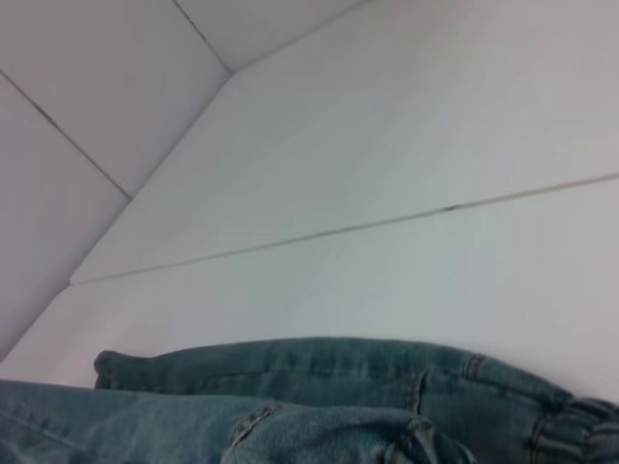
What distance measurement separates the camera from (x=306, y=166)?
0.704 metres

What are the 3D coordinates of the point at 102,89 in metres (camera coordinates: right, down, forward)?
(-0.374, -0.253, 1.035)

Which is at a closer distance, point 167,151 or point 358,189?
point 358,189

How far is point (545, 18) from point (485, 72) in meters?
0.083

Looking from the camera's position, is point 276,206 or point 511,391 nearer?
point 511,391

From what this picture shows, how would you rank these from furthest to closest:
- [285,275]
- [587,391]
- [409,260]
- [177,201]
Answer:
1. [177,201]
2. [285,275]
3. [409,260]
4. [587,391]

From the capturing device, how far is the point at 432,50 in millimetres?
722

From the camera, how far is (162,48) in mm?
1138

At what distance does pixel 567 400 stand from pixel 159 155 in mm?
954

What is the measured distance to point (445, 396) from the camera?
33.4 centimetres

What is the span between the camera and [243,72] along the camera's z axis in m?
1.259

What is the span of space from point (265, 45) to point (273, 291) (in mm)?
784

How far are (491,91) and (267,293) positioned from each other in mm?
288

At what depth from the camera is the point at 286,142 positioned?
2.622 feet

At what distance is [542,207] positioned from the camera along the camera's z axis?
40.8 centimetres

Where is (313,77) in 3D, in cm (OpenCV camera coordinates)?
(-0.3, -24.9, 93.6)

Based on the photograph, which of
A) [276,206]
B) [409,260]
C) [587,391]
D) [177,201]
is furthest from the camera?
[177,201]

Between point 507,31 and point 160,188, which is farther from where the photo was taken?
point 160,188

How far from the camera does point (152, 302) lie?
2.264 feet

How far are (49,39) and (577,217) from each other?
0.899 m

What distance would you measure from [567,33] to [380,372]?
382mm

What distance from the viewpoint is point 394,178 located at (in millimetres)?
557

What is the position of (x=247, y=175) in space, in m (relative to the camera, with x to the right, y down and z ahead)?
(-0.094, -0.080, 0.803)
